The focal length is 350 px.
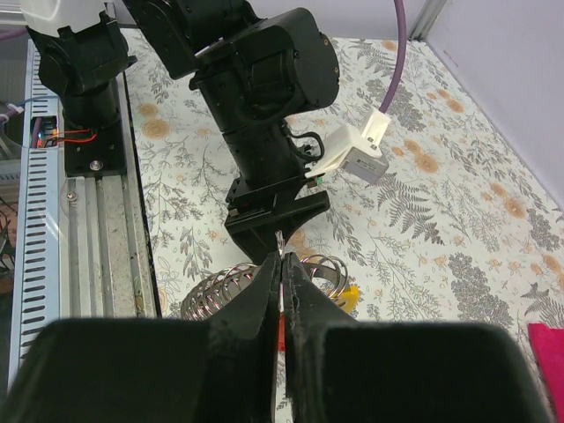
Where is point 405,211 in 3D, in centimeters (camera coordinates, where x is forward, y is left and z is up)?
(53.0, -18.6, 0.5)

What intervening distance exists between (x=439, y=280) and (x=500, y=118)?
468 millimetres

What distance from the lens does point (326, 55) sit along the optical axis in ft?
0.82

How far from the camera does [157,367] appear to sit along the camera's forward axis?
0.03 meters

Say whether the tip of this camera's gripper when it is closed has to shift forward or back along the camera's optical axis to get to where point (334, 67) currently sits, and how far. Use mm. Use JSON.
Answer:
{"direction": "forward", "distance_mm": 110}

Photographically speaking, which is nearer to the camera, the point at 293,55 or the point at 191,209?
the point at 293,55

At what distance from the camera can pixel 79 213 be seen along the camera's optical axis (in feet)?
1.32

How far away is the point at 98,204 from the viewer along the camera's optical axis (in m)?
0.42

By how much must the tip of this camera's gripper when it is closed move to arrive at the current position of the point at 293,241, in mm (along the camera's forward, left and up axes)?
(305, -11, -15)

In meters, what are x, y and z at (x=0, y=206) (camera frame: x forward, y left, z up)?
(0.395, 0.330, 0.010)

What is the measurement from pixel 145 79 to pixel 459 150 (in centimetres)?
56.9

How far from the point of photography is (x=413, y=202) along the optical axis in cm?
54.4

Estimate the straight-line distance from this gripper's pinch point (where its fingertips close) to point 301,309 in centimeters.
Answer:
6.6

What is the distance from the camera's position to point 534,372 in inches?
17.03

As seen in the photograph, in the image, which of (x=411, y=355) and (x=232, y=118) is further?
(x=232, y=118)

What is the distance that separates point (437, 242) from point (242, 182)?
1.070 feet

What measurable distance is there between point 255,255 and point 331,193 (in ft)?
0.65

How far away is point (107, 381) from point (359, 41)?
0.87 meters

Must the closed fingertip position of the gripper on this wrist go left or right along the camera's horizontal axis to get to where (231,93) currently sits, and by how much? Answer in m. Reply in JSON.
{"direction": "left", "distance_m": 0.042}

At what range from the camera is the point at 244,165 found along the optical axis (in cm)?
31.6

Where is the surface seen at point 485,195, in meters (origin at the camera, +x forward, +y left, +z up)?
(0.595, -0.348, 0.035)

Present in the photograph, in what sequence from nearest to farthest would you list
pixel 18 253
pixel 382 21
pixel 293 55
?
1. pixel 293 55
2. pixel 18 253
3. pixel 382 21

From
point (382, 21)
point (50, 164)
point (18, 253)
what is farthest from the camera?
point (382, 21)

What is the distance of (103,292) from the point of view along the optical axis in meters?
0.36

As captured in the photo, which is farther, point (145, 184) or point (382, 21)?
point (382, 21)

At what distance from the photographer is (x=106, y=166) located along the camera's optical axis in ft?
1.43

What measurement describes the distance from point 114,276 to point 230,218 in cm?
15.6
